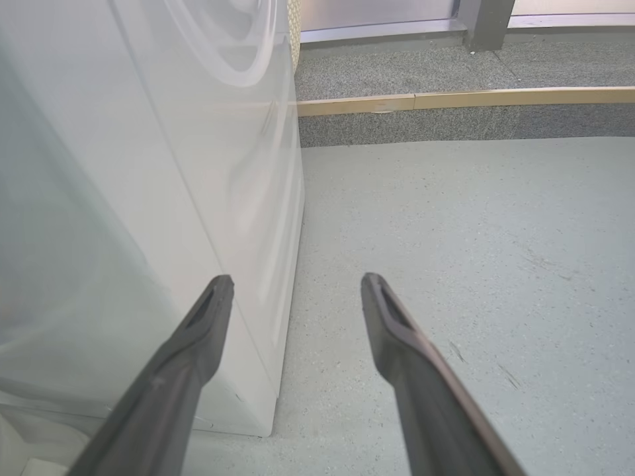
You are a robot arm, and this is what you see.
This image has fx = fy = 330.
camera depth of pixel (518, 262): 50.6 centimeters
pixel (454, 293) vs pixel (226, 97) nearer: pixel (226, 97)
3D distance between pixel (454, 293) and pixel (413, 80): 45.9 centimeters
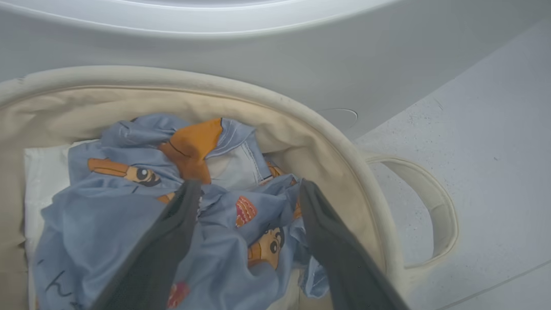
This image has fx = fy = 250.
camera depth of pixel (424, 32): 18.7 centimeters
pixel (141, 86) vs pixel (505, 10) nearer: pixel (141, 86)
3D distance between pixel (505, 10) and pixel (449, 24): 4.1 centimeters
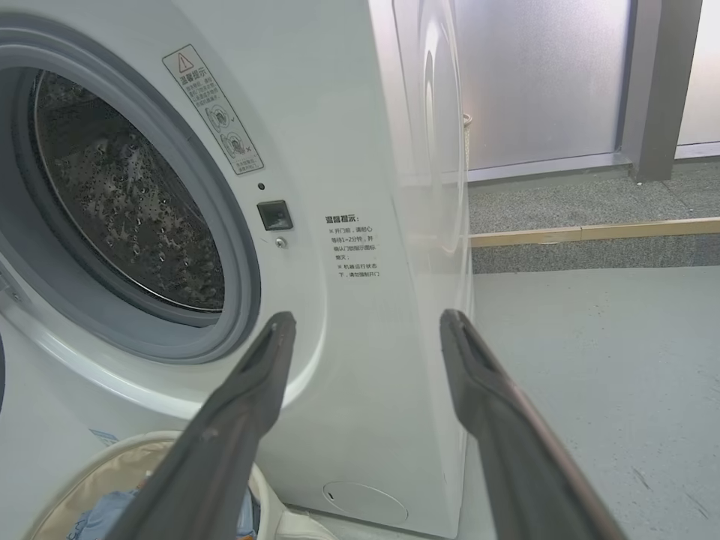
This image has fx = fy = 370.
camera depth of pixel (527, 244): 80.3 centimeters
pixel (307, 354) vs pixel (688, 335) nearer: pixel (307, 354)
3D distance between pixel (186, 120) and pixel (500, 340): 63.6 centimeters
